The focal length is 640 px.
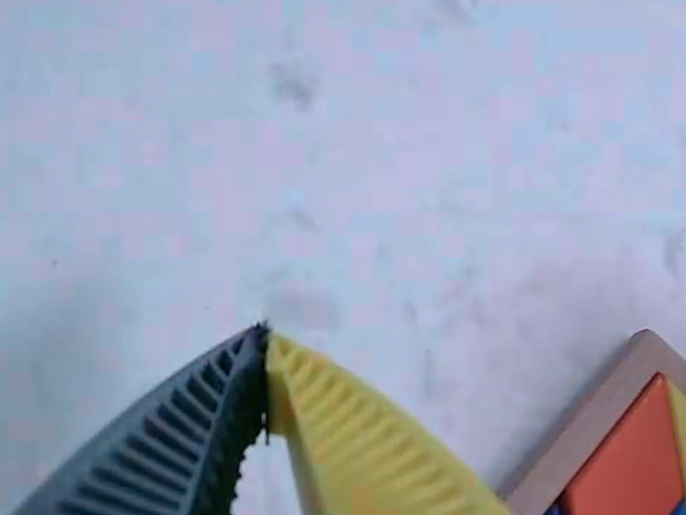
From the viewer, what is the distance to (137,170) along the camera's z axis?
20.2 centimetres

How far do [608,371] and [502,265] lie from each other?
0.144 feet

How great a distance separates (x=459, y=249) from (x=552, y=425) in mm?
59

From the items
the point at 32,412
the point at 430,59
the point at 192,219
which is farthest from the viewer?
the point at 430,59

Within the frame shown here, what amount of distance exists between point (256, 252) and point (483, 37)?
0.126 meters

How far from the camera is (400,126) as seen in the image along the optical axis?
228 millimetres

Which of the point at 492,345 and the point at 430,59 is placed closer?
the point at 492,345

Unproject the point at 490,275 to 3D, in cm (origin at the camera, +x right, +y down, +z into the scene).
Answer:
(4.8, 0.6, 21.2)

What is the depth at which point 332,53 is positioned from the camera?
234 mm

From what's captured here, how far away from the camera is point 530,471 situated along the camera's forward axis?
0.600ft

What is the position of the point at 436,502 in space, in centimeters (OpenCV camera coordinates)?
(1.2, 3.2, 8.6)

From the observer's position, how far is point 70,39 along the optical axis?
216 mm

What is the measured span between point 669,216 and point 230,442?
192 mm

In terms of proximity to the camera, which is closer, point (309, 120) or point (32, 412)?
point (32, 412)

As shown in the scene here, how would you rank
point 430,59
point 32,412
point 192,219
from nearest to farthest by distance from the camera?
point 32,412 → point 192,219 → point 430,59

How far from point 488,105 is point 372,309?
0.303 feet

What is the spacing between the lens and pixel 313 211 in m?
0.209

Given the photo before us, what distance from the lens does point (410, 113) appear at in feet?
0.756

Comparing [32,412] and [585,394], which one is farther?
[585,394]

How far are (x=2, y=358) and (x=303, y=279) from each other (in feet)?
0.288

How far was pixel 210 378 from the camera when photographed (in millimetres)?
112

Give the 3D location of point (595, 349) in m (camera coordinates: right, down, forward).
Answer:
(0.079, 0.029, 0.209)

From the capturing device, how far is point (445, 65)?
242 millimetres
